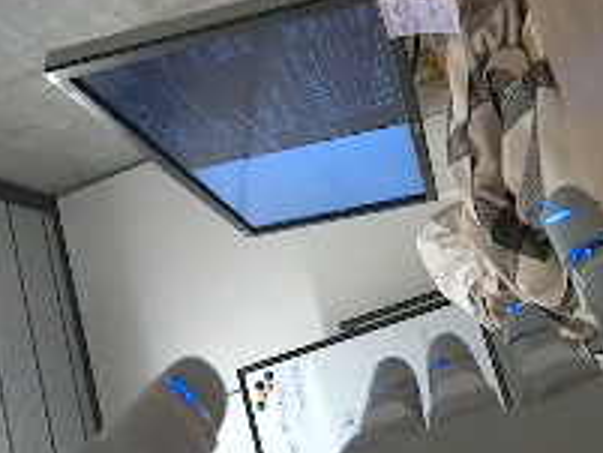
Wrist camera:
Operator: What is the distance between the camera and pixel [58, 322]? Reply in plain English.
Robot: The camera is 2.44 m from pixel [58, 322].
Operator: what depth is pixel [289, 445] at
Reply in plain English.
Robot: I'd say 2.04 m.
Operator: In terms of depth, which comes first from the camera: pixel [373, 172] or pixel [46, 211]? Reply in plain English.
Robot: It's pixel [373, 172].
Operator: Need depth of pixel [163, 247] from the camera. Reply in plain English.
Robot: Depth: 2.56 m.
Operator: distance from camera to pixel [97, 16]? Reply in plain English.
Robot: It's 1.70 m away.
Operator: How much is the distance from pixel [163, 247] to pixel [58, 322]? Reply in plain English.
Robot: Just about 0.45 m.
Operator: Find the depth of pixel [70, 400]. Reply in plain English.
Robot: Around 2.36 m.
